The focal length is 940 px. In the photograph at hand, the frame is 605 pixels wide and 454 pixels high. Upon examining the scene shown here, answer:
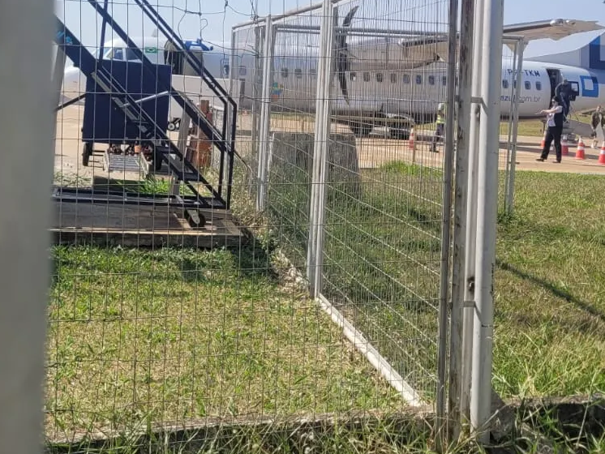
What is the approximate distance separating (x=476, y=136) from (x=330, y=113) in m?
1.66

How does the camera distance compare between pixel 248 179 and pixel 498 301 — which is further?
pixel 248 179

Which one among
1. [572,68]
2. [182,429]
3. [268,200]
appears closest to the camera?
[182,429]

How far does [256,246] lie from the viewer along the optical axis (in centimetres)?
772

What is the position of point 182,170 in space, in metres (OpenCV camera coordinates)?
(-1.07, -0.51, 8.53)

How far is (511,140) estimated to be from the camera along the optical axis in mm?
9489

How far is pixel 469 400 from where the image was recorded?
379 centimetres

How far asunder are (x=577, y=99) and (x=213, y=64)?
53.4 ft

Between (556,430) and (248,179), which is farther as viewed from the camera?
(248,179)

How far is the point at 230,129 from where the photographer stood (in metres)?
9.08

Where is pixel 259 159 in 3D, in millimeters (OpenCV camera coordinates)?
(-364, -589, 8157)

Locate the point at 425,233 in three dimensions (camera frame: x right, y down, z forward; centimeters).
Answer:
(54, 2, 413)

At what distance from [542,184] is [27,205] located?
14627 mm

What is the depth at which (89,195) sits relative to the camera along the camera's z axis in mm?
8273

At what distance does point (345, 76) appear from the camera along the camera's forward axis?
191 inches

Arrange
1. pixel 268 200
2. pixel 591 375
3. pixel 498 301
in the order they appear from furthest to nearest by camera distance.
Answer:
pixel 268 200, pixel 498 301, pixel 591 375

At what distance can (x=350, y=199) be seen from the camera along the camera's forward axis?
520 centimetres

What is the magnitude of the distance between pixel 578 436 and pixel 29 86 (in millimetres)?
3562

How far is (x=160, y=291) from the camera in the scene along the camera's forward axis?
6136 mm

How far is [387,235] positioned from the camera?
182 inches

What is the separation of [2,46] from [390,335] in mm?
4100

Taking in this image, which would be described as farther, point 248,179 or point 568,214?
point 568,214

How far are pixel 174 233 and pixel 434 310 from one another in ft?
12.2
